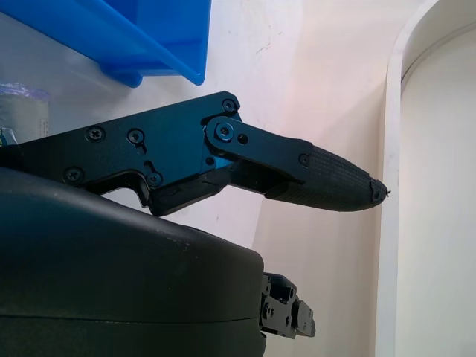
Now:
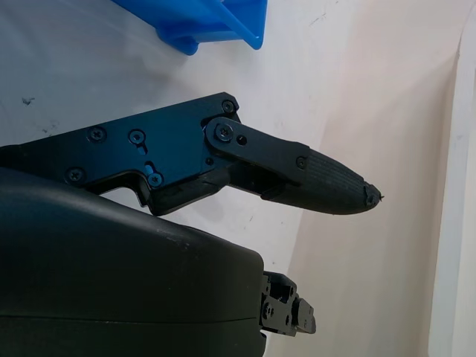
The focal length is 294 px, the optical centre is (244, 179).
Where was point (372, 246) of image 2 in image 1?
[323, 260]
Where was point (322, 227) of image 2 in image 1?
[276, 245]
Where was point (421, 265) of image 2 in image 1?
[367, 274]
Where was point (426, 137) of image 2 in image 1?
[365, 156]
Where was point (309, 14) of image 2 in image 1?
[253, 45]
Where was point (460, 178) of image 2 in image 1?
[394, 193]
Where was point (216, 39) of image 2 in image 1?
[158, 74]
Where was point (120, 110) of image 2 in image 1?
hidden
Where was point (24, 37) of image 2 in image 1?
out of view
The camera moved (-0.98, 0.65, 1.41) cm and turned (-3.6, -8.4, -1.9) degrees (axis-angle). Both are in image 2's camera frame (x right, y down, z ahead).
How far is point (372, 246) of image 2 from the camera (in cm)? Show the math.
Match in image 1: (323, 260)
Lens distortion: small
Corrected for the turn = (323, 260) rotated by (3.6, 8.4, 1.9) degrees = (367, 247)
Parallax in x = 367 - 372 = -5 px, too small to triangulate
Depth ~ 88.0 cm
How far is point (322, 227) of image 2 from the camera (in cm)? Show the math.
Match in image 1: (276, 245)
Lens distortion: small
Corrected for the turn = (276, 245) rotated by (3.6, 8.4, 1.9) degrees = (318, 229)
Parallax in x = 318 - 322 = -4 px, too small to triangulate
Depth ~ 97.0 cm
